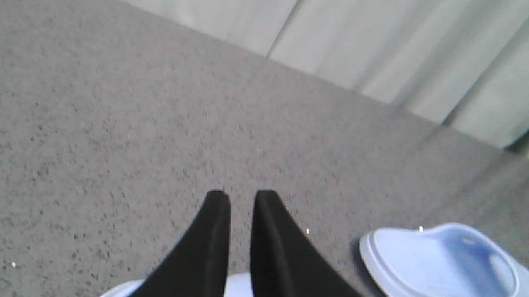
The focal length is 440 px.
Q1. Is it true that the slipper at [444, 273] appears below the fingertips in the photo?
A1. yes

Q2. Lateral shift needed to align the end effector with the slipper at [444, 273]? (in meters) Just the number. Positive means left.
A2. -0.200

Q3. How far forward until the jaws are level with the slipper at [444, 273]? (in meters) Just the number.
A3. 0.247

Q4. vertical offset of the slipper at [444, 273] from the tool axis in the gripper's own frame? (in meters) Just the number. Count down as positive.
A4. +0.242

